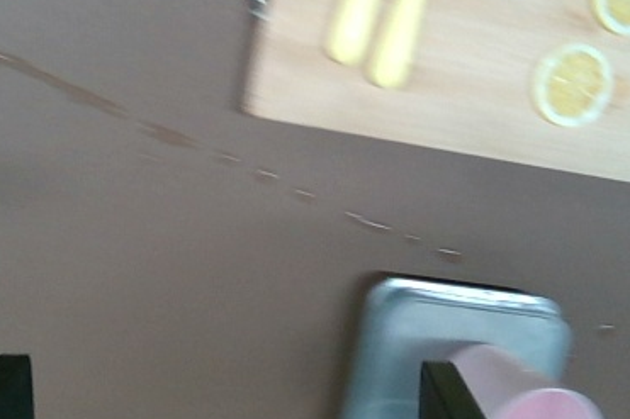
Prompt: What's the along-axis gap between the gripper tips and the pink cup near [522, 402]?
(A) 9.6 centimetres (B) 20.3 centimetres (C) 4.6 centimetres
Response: (B)

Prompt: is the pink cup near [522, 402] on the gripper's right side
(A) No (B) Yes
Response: (B)

